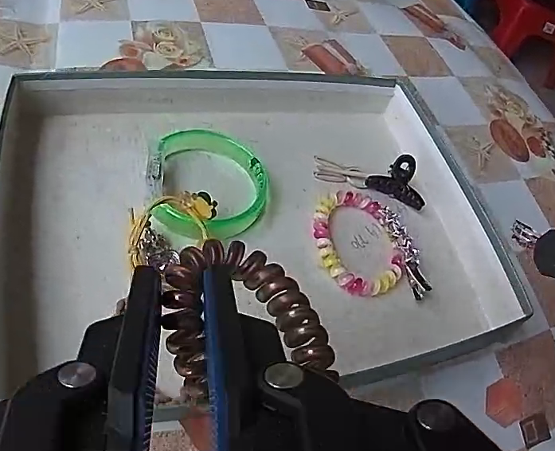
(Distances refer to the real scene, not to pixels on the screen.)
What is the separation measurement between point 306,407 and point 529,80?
2.144 metres

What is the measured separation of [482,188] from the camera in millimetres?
383

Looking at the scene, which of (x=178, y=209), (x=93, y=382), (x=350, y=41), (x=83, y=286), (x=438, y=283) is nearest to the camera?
(x=93, y=382)

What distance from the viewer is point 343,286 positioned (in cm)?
28.2

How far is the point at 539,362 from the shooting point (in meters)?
0.297

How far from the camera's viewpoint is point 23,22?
13.69 inches

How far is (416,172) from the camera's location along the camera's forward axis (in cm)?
36.5

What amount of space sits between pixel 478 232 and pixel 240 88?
0.633ft

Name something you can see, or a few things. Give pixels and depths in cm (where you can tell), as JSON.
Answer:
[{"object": "green bangle", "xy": [244, 190]}, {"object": "pink-yellow spiral band", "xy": [338, 264]}, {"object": "brown spiral hair tie", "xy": [291, 311]}, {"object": "shallow grey box lid", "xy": [455, 234], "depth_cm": 33.4}]

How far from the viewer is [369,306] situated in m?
0.283

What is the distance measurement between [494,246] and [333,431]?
26.7 cm

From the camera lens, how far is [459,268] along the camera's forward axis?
322 mm

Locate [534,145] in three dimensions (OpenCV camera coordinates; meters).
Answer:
(0.261, -0.069, 0.440)

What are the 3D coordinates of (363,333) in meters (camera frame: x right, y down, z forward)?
(0.050, 0.061, 0.272)

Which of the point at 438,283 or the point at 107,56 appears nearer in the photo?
the point at 438,283

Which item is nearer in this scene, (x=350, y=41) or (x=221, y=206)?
(x=221, y=206)

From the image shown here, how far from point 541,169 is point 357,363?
0.292 meters

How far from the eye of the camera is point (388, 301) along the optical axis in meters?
0.289
